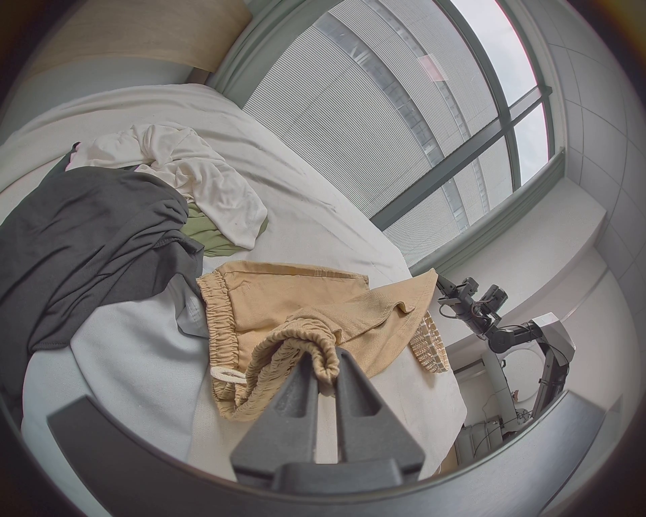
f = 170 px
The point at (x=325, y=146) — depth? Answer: 1037 mm, roughly.
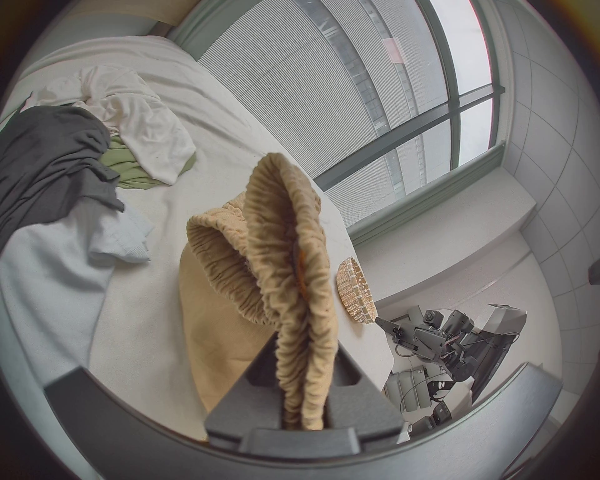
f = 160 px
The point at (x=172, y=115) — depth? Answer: 210 mm, roughly.
